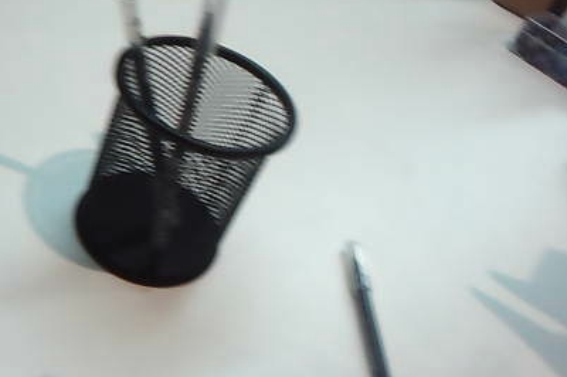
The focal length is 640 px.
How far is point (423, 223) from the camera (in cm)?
44.8
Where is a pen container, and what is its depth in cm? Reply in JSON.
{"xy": [177, 165], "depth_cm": 28.1}
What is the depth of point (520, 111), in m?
0.65
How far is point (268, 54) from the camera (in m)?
0.57
